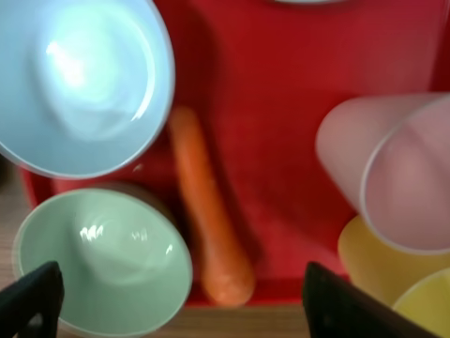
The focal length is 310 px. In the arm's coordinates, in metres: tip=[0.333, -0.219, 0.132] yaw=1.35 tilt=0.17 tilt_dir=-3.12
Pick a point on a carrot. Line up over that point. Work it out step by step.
Carrot: at (227, 270)
Where the gripper would land: (190, 170)
Gap right in the picture ≈ 0.027 m
Gap up in the picture ≈ -0.071 m
Picture right, in the arm's axes = (cos(yaw), sin(yaw)) = (cos(1.35), sin(1.35)) = (0.219, 0.976)
Picture up, in the arm's axes = (-sin(yaw), cos(yaw)) = (-0.976, 0.219)
Move = gap right × picture right + gap up × picture up = 0.027 × (0.219, 0.976) + (-0.071) × (-0.976, 0.219) = (0.075, 0.011) m
Goal = tip + move = (0.333, -0.219) + (0.075, 0.011) = (0.408, -0.208) m
Distance to move = √(0.075² + 0.011²) = 0.076 m
Lined up to begin with (within 0.02 m)? 0.076 ≥ 0.02, so no
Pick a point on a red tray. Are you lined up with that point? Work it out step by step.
Red tray: at (277, 59)
Where the gripper would land: (190, 170)
Gap right in the picture ≈ 0.055 m
Gap up in the picture ≈ 0.071 m
Picture right, in the arm's axes = (cos(yaw), sin(yaw)) = (cos(1.35), sin(1.35)) = (0.219, 0.976)
Picture up, in the arm's axes = (-sin(yaw), cos(yaw)) = (-0.976, 0.219)
Move = gap right × picture right + gap up × picture up = 0.055 × (0.219, 0.976) + 0.071 × (-0.976, 0.219) = (-0.057, 0.069) m
Goal = tip + move = (0.333, -0.219) + (-0.057, 0.069) = (0.276, -0.150) m
Distance to move = √((-0.057)² + 0.069²) = 0.089 m
Lined up (within 0.02 m)? 0.089 ≥ 0.02, so no
